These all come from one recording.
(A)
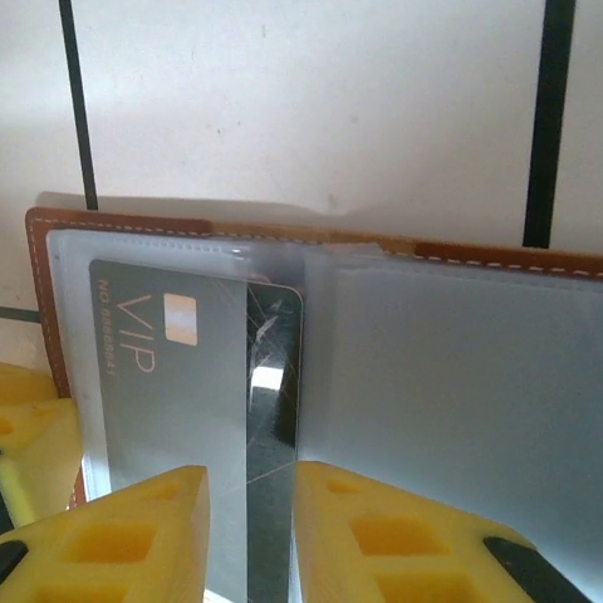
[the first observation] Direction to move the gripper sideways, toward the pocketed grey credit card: left.
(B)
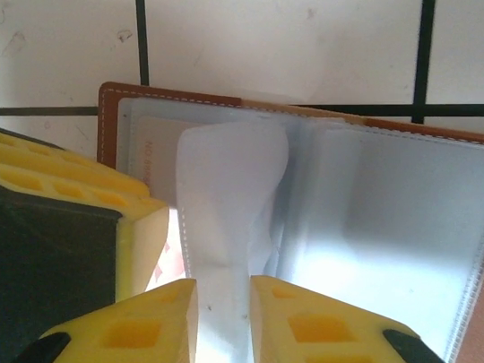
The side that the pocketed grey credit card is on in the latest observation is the left.
